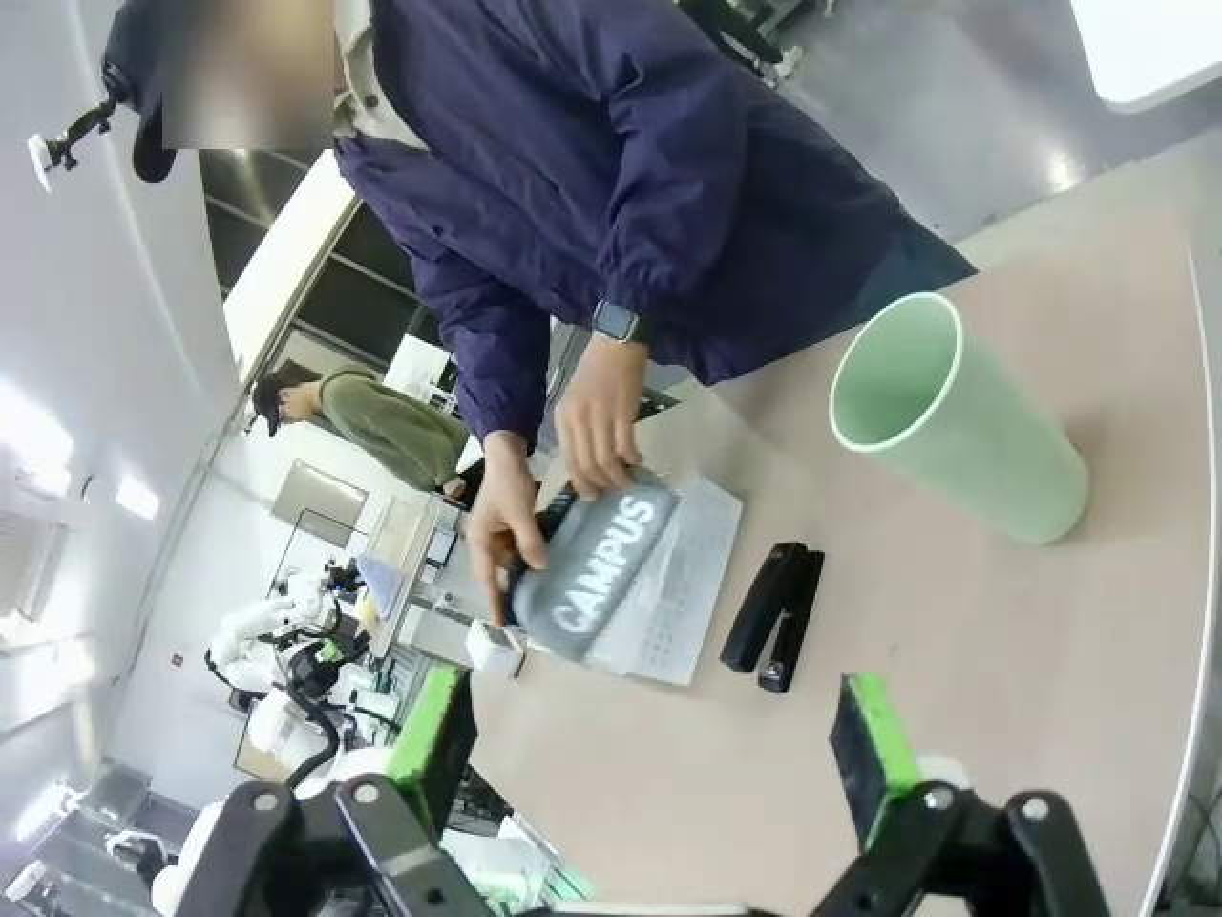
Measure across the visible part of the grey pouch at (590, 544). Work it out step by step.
True size ≈ 15.4 cm
Edges: (536, 639), (622, 490)
Apparent size = √((622 − 536)² + (639 − 490)²) = 172 px
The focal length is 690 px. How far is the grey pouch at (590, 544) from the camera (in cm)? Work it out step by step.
Distance = focal length × true size ÷ apparent size = 690 × 15.4 ÷ 172 = 61.8 cm
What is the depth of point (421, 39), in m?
0.585
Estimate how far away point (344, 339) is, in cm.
622.6
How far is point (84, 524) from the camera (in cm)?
307.1
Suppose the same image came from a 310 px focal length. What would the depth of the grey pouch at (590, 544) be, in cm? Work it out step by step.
Distance = focal length × true size ÷ apparent size = 310 × 15.4 ÷ 172 = 27.8 cm
